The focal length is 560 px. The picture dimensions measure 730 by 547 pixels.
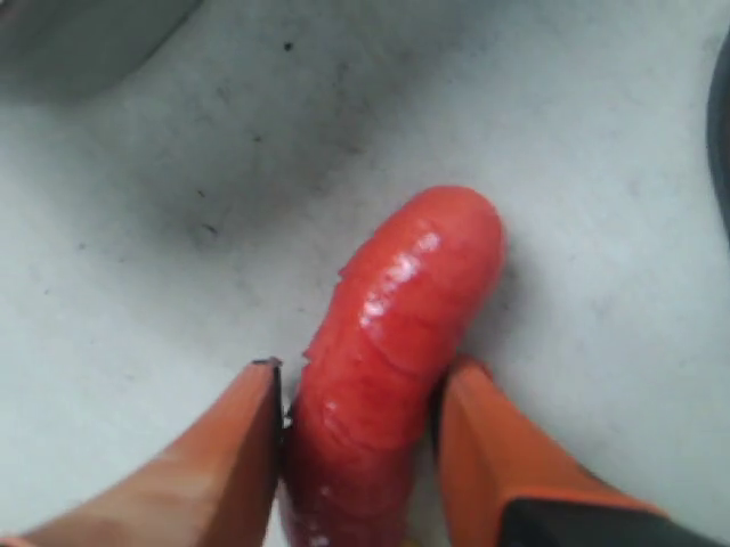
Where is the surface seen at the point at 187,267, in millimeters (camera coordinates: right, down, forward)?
(-41, 4, 132)

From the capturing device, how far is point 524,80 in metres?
0.115

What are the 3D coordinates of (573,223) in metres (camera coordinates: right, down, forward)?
(0.044, -0.006, 0.119)

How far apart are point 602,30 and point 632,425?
0.277 feet

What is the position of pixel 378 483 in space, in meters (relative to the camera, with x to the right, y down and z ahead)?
(0.003, 0.045, 0.108)

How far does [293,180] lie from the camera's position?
0.410 feet

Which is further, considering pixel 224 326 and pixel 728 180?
pixel 224 326

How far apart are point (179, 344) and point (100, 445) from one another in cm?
3.6

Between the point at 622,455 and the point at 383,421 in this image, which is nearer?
the point at 383,421

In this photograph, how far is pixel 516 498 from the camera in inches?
2.75

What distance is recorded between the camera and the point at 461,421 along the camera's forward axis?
96 millimetres

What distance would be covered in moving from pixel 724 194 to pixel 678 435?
54 mm

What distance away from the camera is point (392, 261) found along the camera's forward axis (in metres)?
0.105

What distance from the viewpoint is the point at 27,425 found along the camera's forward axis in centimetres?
14.5

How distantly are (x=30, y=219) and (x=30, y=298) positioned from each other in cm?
1.9

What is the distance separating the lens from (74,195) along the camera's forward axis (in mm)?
132

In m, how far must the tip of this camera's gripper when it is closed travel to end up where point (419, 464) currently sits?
0.026

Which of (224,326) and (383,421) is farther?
(224,326)

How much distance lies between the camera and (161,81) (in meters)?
0.125

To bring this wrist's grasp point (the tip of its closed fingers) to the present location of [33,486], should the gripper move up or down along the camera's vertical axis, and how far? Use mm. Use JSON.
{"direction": "down", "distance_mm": 30}

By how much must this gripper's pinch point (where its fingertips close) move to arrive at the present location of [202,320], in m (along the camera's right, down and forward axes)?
(-0.038, -0.015, 0.014)

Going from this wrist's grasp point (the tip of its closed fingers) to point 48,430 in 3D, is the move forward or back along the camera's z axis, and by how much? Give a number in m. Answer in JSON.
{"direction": "forward", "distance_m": 0.025}

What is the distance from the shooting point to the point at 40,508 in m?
0.150

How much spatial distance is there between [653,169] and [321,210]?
6.9cm

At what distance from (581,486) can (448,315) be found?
0.038m
